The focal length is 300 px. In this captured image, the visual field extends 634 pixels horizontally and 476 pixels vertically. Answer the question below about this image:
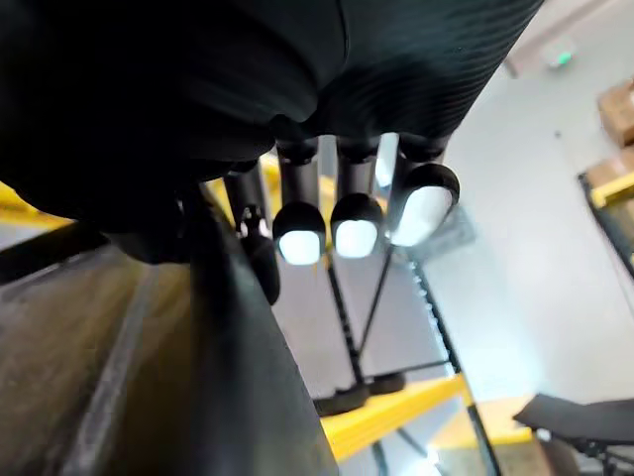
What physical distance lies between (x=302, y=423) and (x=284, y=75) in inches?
3.17

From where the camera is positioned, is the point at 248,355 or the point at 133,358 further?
the point at 133,358

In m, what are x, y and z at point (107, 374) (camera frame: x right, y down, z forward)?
(-0.075, 0.046, 0.112)

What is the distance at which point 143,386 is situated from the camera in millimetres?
85

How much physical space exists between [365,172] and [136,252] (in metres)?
0.084

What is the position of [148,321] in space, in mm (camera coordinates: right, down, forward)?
(-55, 24, 103)

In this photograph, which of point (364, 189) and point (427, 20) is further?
point (364, 189)

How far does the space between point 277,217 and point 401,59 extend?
6.8cm

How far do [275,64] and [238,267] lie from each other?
49mm

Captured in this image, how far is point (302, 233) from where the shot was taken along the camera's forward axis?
11.4cm

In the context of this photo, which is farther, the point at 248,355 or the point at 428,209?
the point at 428,209

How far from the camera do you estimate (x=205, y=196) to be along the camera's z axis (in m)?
0.098

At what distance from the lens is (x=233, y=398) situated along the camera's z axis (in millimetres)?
69

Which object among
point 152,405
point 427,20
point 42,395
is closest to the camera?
point 427,20

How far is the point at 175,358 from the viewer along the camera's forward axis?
0.082 meters

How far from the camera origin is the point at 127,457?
0.072 m

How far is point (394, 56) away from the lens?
0.064 m

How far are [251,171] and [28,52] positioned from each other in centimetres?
7.2

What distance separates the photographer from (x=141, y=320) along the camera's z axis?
109mm

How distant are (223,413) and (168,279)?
0.049m

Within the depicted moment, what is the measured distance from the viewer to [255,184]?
0.116 m

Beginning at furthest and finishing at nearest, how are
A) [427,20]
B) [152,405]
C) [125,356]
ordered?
[125,356]
[152,405]
[427,20]

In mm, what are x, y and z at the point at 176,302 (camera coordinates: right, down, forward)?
(-40, 16, 91)
